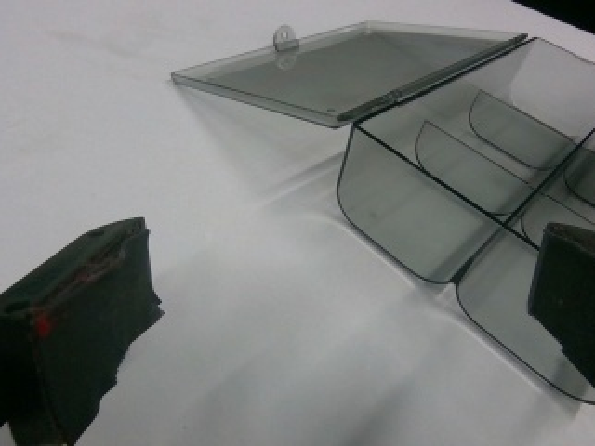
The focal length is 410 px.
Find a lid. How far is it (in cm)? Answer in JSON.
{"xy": [383, 58], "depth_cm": 27.8}
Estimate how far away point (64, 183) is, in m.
0.166
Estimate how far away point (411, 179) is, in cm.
13.9
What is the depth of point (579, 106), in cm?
24.6
